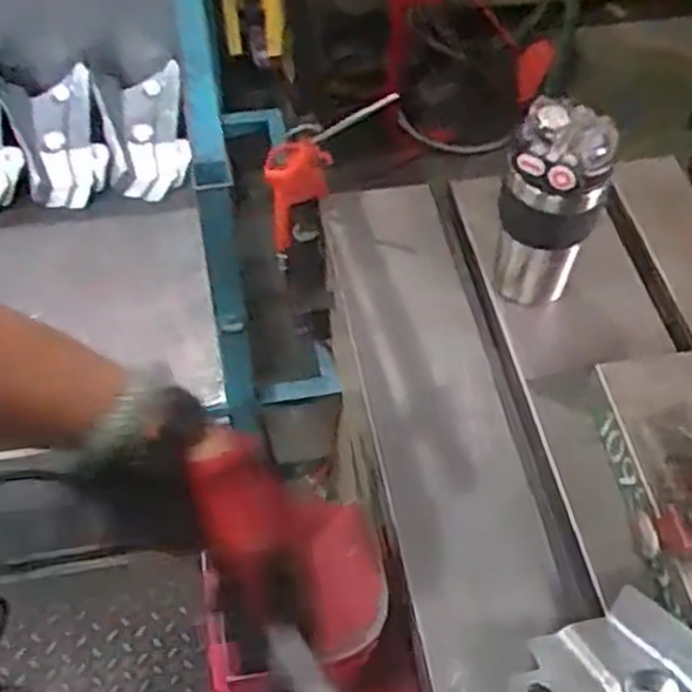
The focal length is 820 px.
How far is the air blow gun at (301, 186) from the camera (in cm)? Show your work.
Endpoints: (270, 149), (285, 254)
Actual span ≈ 10.8 cm
Apparent span = √((285 - 270)² + (254 - 149)²) = 106 px
Distance = focal length × actual span / apparent span = 820 × 10.8 / 106 = 83.5 cm
